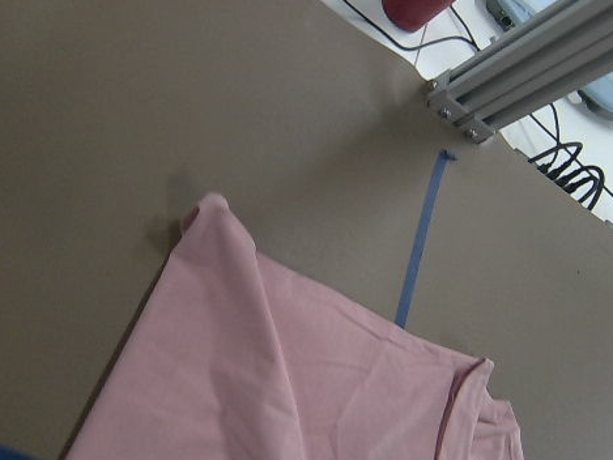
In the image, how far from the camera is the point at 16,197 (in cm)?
32.6

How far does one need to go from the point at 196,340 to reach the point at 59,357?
0.254 feet

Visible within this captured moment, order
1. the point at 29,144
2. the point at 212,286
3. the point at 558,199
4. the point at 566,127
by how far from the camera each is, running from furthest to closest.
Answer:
the point at 566,127, the point at 558,199, the point at 212,286, the point at 29,144

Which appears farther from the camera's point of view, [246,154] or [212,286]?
[246,154]

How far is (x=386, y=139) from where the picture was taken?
0.497 m

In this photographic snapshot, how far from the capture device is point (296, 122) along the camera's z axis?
0.451 meters

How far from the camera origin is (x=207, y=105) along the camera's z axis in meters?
0.412

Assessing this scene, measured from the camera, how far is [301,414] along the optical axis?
1.257 feet

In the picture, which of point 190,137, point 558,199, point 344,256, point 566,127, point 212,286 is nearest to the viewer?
point 212,286

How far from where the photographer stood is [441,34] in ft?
2.485

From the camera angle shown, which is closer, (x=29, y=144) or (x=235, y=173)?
(x=29, y=144)

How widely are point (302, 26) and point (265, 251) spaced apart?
0.194 m

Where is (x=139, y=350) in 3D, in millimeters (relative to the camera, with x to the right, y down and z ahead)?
(-94, 68, 337)

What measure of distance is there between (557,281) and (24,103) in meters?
0.467

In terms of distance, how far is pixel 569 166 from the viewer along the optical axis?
74.4 cm

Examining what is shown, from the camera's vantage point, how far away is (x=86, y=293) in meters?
0.332

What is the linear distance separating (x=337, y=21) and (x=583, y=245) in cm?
32.5

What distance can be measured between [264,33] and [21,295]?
0.859 feet

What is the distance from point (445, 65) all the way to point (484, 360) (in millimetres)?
399

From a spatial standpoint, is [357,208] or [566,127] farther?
[566,127]

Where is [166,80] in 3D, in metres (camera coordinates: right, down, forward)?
(-0.093, -0.099, 0.401)

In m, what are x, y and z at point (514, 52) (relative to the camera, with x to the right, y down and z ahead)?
(0.154, -0.132, 0.458)

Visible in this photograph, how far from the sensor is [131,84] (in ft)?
1.265
